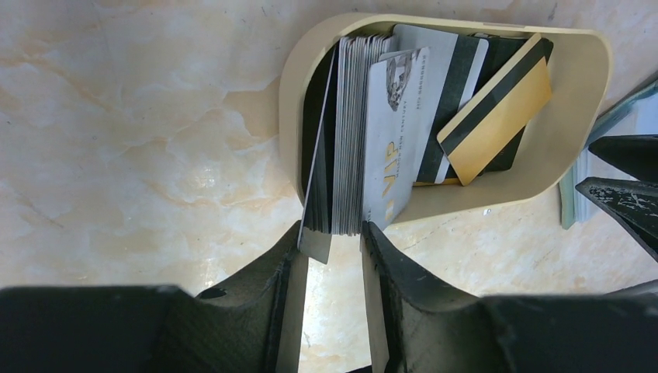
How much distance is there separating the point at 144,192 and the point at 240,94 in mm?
68

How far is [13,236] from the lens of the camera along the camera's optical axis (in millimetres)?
153

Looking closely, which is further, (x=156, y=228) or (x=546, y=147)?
(x=546, y=147)

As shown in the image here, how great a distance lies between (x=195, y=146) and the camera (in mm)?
165

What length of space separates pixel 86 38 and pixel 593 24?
295 mm

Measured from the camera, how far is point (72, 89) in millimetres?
136

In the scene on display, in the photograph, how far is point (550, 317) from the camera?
31 millimetres

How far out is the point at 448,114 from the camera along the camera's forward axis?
19.1 cm

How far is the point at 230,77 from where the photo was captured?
0.513ft

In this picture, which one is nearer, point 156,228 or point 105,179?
point 105,179

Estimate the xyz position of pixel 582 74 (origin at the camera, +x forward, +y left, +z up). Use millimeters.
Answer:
(198, -148, 67)

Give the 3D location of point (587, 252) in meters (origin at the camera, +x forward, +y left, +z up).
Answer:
(0.382, -0.292, -0.076)

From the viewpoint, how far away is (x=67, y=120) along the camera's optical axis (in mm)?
140

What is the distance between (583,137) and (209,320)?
9.56 inches

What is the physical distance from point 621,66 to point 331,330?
1.010 feet

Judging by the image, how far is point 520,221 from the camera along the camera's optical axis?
302 millimetres

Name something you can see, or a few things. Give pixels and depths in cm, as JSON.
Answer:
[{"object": "white VIP card", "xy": [396, 131], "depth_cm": 14.6}]

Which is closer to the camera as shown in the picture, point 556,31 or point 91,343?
point 91,343
